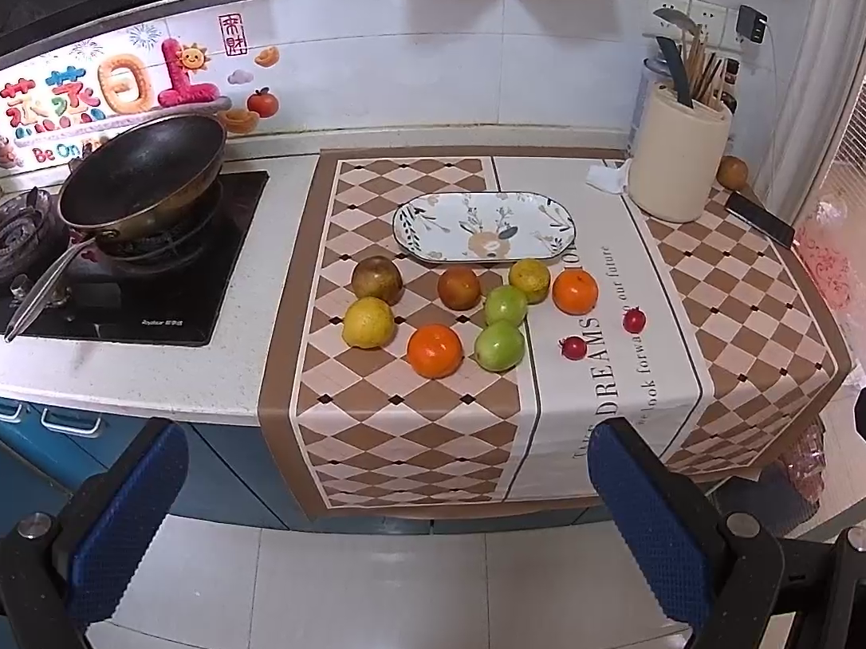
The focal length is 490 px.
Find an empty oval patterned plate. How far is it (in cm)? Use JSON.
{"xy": [483, 227], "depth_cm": 73.7}
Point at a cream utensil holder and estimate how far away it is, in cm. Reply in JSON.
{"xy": [677, 158], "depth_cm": 65.3}
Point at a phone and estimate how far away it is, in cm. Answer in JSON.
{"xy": [759, 218], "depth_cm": 71.2}
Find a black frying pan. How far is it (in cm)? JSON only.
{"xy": [142, 179], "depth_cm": 78.2}
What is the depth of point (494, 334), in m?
0.552
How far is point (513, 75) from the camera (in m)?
0.803
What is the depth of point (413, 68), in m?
0.806
